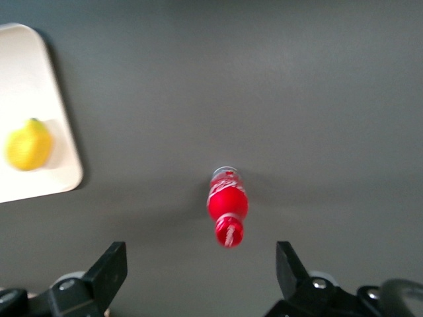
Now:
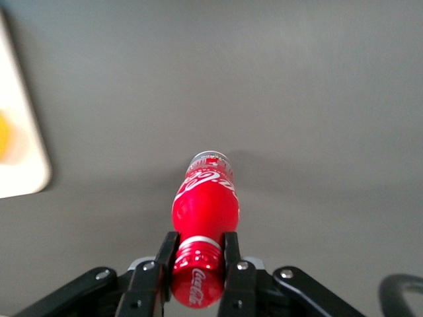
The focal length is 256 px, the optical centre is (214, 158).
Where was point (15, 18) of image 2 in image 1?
[58, 52]
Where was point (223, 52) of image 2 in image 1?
[222, 75]
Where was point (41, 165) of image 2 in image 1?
[76, 167]
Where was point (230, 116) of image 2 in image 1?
[229, 126]
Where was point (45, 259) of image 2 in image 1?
[77, 246]
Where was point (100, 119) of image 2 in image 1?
[124, 130]
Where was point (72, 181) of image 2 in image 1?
[100, 180]
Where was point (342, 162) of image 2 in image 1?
[320, 161]
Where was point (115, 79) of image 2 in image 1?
[136, 98]
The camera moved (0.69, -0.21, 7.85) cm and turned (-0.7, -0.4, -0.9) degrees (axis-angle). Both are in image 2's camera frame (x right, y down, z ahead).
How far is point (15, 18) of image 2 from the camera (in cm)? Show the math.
Same point in image 1: (58, 52)
Lens distortion: small
With the camera's turn undone = (58, 52) rotated by (0.7, 0.4, 0.9) degrees = (61, 46)
Parallax in x = 61 - 15 = 46 px
Pixels from centre = 61 - 214 = -153 px
Depth = (focal length * move right - pixels from centre * move ahead) / parallax = (256 * 0.69 - (-153) * 7.85) / 46 = (176.64 - (-1201.05)) / 46 = 1377.69 / 46 = 29.9 cm
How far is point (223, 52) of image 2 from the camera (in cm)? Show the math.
Same point in image 1: (222, 75)
Lens distortion: small
With the camera's turn undone = (222, 75) rotated by (0.7, 0.4, 0.9) degrees = (225, 72)
Parallax in y = 72 - 52 = 20 px
Pixels from centre = 72 - 158 = -86 px
Depth = (focal length * move down - pixels from centre * move ahead) / parallax = (256 * (-0.21) - (-86) * 7.85) / 20 = (-53.76 - (-675.1)) / 20 = 621.34 / 20 = 31.1 cm
